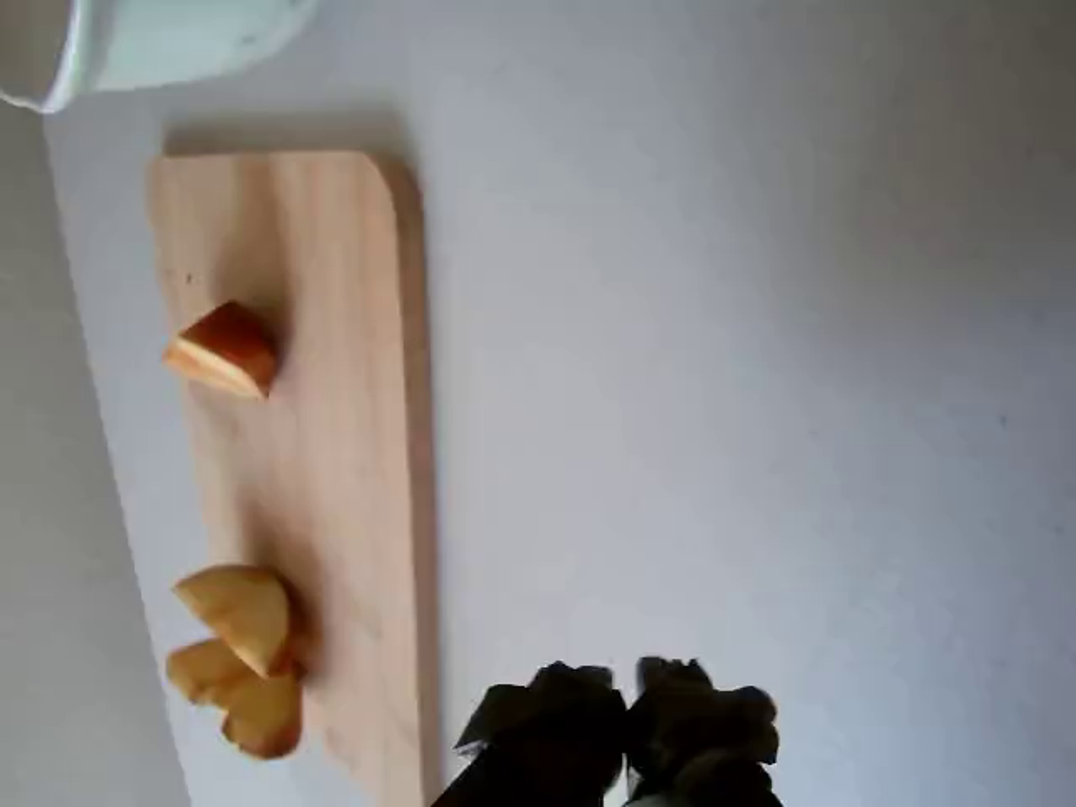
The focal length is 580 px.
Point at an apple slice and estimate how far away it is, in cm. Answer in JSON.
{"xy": [241, 601], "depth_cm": 24.8}
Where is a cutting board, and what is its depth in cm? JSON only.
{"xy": [315, 474], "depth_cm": 21.8}
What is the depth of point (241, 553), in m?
0.290
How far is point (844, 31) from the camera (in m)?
0.088
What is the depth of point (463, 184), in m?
0.142
